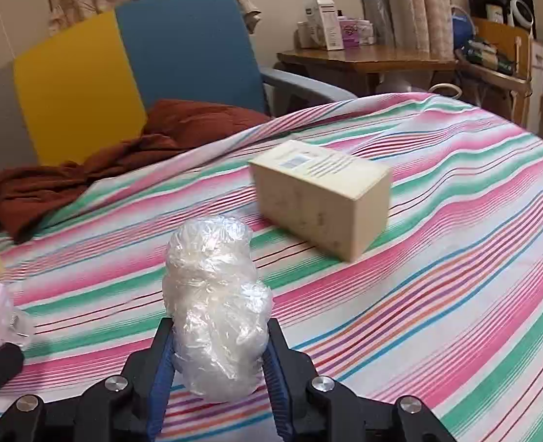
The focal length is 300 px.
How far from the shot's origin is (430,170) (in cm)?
27.9

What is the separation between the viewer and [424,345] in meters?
0.137

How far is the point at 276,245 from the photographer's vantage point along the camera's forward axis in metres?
0.221

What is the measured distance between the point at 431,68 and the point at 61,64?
114.9 cm

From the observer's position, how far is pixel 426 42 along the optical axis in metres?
1.065

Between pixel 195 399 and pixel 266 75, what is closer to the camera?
pixel 195 399

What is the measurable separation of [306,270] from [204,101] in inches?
30.36

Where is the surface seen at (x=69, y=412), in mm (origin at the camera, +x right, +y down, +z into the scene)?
(-52, 51, 54)

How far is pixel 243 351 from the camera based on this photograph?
95 millimetres

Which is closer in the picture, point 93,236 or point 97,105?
point 93,236

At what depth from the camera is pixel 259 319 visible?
0.103 meters

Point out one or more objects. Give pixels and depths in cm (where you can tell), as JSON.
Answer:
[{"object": "cluttered wooden desk", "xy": [371, 56]}, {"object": "cream box", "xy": [322, 193], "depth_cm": 18.5}]

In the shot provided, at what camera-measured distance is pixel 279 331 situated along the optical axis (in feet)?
0.345

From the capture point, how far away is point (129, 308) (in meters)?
0.182

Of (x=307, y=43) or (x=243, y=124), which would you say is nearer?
(x=243, y=124)

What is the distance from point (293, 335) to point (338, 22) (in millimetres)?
1140

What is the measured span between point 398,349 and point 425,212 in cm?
12.9

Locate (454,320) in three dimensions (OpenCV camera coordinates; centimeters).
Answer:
(11.0, 5.4, 14.5)
